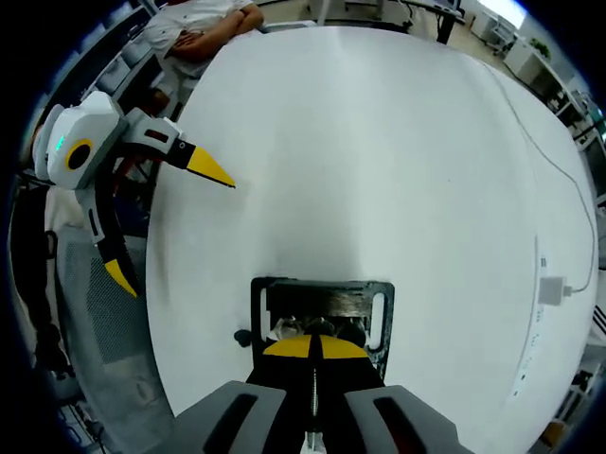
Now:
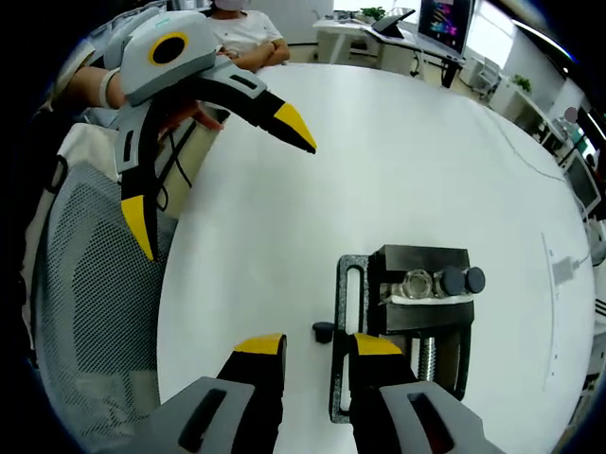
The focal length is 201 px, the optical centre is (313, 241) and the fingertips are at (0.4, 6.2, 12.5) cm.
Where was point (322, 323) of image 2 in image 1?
[241, 331]
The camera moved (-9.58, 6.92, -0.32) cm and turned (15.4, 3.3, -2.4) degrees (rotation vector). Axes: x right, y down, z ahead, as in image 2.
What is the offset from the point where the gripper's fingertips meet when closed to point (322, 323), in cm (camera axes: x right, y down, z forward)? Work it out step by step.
Match in image 1: (241, 331)
Lens distortion: too large to triangulate
Depth by eye ≈ 15.2 cm
Right of the camera ≈ 0.7 cm
Down from the camera ≈ 6.7 cm
Offset = (right, down, depth) - fingertips = (0.7, 6.7, 15.2) - (0.4, 6.2, 12.5) = (0.3, 0.5, 2.7) cm
Between the fingers? no
